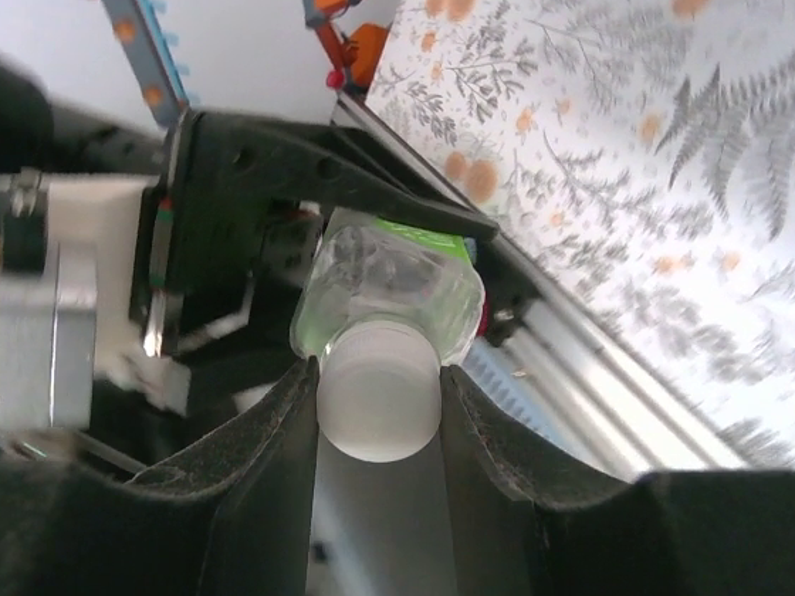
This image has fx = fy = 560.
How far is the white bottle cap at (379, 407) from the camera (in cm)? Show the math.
Physical size ~ 3.6 cm
Edges: (379, 321), (379, 461)
Size in pixels = 461 - 321 = 140 px
Distance from the camera = focal length * physical size / size in pixels = 560 * 3.6 / 140 = 14.4 cm
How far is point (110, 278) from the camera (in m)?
0.17
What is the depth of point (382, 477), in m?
0.66
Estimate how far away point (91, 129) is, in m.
0.22
